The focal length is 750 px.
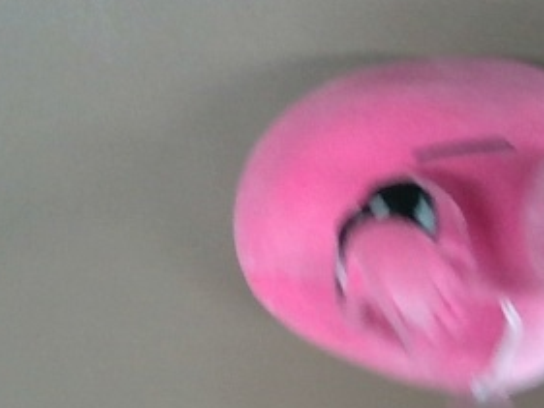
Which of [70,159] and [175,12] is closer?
[175,12]

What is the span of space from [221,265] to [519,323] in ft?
0.67

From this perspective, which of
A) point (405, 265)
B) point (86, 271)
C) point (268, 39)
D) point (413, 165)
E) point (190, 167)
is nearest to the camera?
point (405, 265)

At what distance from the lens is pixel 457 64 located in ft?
1.20

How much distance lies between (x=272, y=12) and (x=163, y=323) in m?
0.18

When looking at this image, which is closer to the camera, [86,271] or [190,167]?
[190,167]

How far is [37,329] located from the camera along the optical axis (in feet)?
1.48

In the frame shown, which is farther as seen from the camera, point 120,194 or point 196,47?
point 120,194

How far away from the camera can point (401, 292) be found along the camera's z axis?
9.01 inches

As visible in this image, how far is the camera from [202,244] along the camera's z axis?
1.389ft

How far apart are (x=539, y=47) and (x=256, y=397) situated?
0.26 meters

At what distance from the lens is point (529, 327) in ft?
0.85

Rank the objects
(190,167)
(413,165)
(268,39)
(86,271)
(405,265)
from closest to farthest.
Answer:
1. (405,265)
2. (413,165)
3. (268,39)
4. (190,167)
5. (86,271)

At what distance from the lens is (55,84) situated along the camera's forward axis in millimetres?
407

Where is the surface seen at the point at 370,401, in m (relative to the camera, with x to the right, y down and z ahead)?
(0.059, 0.119, 0.440)

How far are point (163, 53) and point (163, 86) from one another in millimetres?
16

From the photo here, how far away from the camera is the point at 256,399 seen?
450 mm

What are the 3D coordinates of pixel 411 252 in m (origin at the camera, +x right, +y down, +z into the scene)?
(0.043, 0.015, 0.229)

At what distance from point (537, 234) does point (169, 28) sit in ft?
0.75

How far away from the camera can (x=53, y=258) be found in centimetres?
43.7

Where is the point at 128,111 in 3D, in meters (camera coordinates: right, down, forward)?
(-0.072, -0.047, 0.406)

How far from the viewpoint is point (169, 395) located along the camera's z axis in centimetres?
45.6

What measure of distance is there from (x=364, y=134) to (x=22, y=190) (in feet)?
0.72
